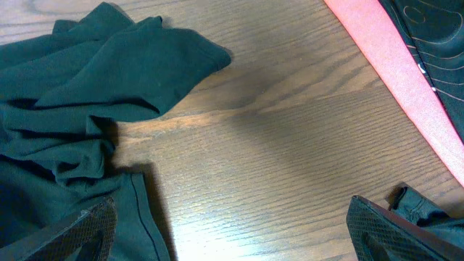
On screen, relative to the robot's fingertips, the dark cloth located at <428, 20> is higher.
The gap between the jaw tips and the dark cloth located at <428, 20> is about 36.9 centimeters.
